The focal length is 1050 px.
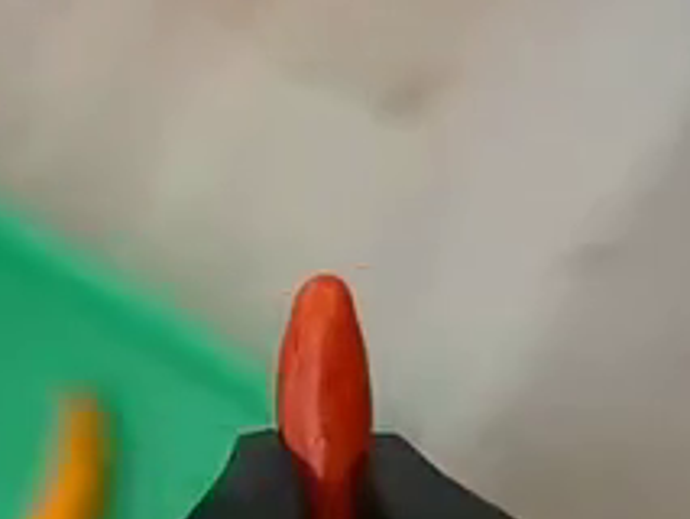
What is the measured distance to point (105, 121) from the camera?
0.249m

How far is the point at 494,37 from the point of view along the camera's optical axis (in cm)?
23.1

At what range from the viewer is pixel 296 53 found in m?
0.241

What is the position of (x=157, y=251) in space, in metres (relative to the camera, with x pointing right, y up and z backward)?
(-0.044, 0.002, -0.239)

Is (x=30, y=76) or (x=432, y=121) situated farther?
(x=30, y=76)

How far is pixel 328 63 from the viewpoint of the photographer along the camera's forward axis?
0.782 feet

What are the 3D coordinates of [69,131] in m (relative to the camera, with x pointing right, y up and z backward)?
(-0.067, 0.031, -0.250)

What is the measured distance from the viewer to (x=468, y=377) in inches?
8.60

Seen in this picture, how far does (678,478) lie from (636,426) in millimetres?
12

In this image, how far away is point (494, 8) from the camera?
9.14 inches

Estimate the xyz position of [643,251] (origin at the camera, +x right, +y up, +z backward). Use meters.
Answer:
(0.058, 0.001, -0.216)

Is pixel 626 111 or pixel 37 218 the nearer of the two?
pixel 626 111

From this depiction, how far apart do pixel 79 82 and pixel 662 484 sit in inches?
6.23

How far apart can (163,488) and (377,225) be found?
7.4cm

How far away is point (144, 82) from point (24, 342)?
68 mm

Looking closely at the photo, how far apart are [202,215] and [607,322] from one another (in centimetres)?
9.0

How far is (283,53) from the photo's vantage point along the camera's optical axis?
24.1 centimetres

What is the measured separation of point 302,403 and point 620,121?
139 millimetres

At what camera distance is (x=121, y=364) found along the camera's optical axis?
0.236m

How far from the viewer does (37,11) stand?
0.259 meters
